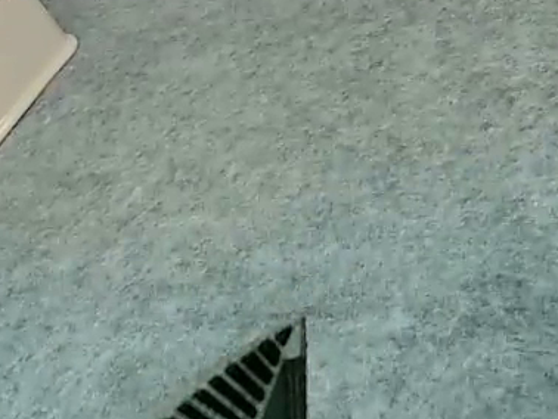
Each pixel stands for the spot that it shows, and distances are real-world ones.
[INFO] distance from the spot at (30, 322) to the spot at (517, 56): 23 centimetres
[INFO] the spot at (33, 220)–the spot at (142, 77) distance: 11 centimetres
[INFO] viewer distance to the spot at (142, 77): 40 centimetres
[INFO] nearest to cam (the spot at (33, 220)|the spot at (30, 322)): the spot at (30, 322)
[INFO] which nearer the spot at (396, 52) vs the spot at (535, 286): the spot at (535, 286)
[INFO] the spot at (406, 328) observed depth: 21 centimetres
